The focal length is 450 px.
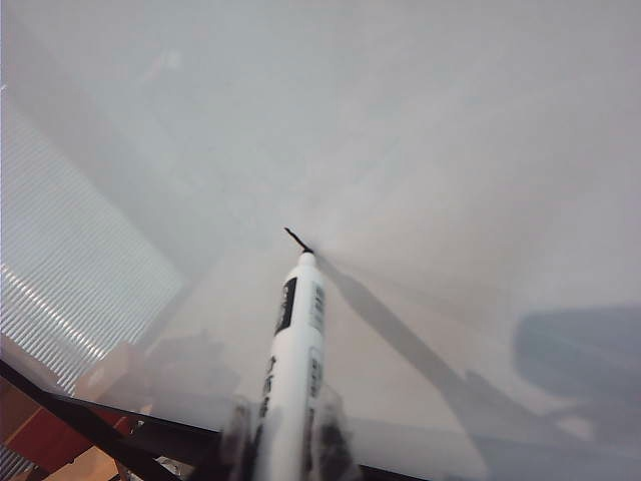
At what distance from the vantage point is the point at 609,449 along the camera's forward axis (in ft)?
0.61

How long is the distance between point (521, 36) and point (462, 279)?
82 mm

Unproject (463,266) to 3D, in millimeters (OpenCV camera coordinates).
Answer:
(46, 9, 152)

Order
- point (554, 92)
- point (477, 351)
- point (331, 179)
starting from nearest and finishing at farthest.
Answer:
point (554, 92)
point (331, 179)
point (477, 351)

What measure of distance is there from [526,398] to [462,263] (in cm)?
7.7

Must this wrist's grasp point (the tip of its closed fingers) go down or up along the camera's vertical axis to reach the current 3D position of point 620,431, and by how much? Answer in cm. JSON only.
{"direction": "down", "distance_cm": 3.7}

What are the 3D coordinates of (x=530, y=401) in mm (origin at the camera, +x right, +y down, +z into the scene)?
(84, 67, 188)

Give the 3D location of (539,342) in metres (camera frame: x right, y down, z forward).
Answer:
(0.075, 0.036, 0.161)

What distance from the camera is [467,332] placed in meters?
0.17

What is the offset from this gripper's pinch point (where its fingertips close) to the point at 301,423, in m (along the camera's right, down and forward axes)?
(0.004, 0.003, 0.005)

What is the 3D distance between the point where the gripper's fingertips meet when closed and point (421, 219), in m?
0.08

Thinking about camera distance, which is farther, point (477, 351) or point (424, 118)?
point (477, 351)

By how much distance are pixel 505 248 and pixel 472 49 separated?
0.06 meters

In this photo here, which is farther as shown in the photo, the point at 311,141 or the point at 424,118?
the point at 311,141

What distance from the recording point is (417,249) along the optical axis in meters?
0.16

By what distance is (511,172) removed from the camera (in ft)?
0.40

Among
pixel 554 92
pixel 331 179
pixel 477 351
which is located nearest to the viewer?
pixel 554 92

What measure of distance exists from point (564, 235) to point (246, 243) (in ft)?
0.42

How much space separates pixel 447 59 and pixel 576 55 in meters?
0.03

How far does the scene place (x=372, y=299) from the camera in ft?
0.62

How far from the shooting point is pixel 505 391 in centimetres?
19.0

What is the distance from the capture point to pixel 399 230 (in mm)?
154

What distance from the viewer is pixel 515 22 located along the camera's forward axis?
0.10 m

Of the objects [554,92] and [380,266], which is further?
[380,266]

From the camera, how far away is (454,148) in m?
0.12

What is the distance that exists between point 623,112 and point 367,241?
8.8cm
